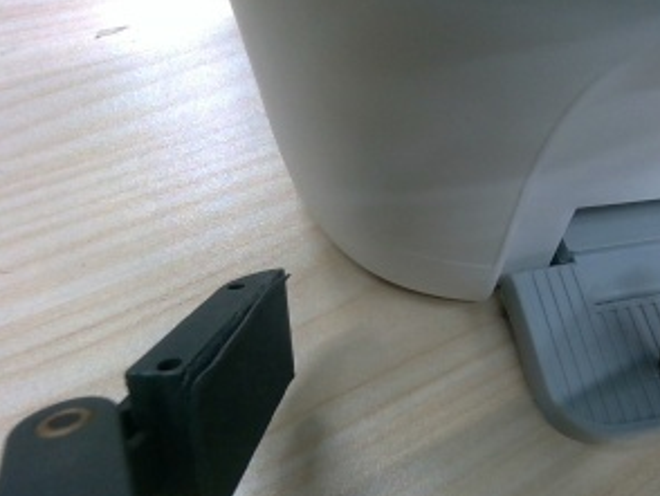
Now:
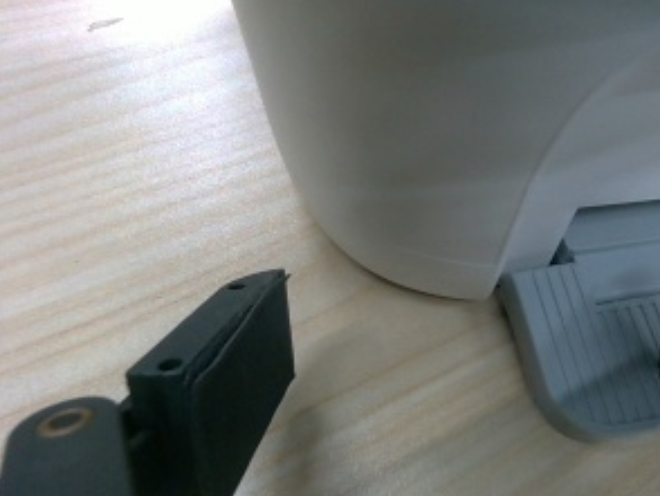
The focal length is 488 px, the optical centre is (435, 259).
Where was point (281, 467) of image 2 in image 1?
[283, 468]
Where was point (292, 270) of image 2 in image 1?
[294, 271]
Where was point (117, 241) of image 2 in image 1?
[123, 244]
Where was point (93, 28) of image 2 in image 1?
[100, 35]
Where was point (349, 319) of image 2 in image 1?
[350, 321]
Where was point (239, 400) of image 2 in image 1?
on the gripper
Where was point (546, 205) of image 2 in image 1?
[544, 206]
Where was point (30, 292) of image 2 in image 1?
[38, 296]
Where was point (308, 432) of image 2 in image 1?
[310, 432]
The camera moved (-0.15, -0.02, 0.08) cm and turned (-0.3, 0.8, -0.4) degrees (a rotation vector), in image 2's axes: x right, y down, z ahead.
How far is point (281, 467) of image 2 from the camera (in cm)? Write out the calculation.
Match in image 1: (283, 468)
Lens distortion: small
Without the rotation = (283, 468) rotated by (0.3, -0.8, 0.4) degrees = (274, 465)
Parallax in x = 274 - 281 = -7 px, too small to triangulate
Estimated depth ≈ 9.8 cm
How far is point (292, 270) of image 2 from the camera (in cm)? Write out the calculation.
Match in image 1: (294, 271)
Lens distortion: small
Without the rotation = (294, 271) rotated by (0.3, -0.8, 0.4) degrees = (287, 267)
Parallax in x = 287 - 292 = -5 px, too small to triangulate
Estimated depth ≈ 12.4 cm
